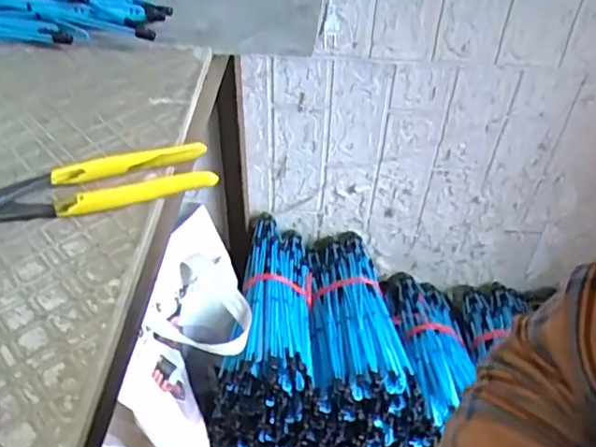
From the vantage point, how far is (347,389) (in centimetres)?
73.1

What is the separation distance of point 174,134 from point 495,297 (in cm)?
67.4

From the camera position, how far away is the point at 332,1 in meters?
0.707

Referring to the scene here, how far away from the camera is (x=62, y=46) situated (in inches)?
21.80

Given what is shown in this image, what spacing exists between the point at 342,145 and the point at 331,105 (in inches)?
2.62

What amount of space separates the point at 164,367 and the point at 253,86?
1.282ft

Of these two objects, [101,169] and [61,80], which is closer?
[101,169]

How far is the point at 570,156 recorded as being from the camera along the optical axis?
81.0 cm

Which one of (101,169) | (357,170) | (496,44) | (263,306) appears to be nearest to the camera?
(101,169)

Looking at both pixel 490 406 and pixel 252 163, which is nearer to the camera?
pixel 490 406

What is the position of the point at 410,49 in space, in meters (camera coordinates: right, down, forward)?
(0.137, -0.213, 0.738)

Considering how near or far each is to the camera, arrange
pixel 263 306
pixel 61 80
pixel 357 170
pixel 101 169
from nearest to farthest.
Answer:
pixel 101 169
pixel 61 80
pixel 263 306
pixel 357 170

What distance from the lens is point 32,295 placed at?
1.129 ft

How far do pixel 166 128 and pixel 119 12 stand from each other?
0.163 meters

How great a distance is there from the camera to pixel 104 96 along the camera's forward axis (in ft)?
1.632

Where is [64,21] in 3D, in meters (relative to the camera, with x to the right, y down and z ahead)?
(-0.220, -0.189, 0.556)

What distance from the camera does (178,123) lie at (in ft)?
1.534

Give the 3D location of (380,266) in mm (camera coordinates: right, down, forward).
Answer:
(139, 72, 1015)

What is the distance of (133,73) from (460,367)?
0.599 m

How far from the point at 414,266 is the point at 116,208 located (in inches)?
27.24

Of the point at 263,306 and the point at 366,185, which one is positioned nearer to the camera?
the point at 263,306

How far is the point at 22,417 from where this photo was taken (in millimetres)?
289

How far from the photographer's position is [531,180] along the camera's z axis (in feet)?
2.810
